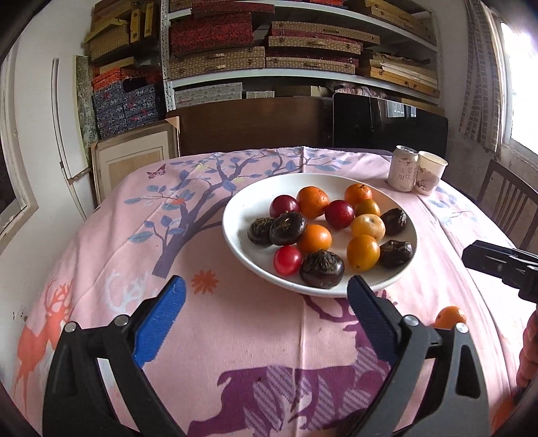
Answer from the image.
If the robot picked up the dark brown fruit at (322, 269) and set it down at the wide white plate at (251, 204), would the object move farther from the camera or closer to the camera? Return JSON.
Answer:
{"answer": "farther"}
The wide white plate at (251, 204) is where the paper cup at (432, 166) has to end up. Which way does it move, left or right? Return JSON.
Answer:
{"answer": "left"}
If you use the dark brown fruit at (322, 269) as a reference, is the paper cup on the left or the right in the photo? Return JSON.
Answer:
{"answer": "right"}
